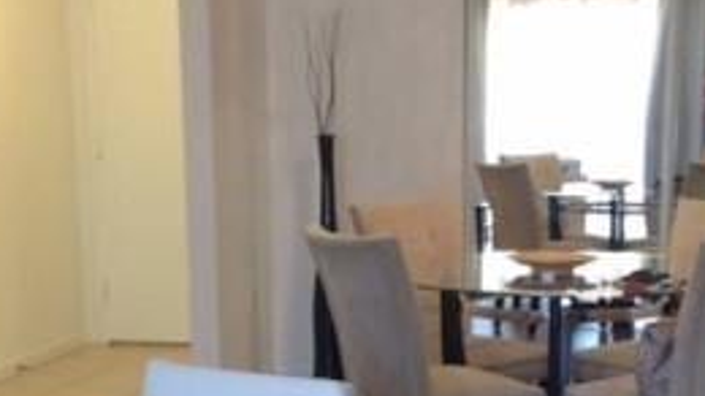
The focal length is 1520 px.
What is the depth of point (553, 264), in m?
4.859
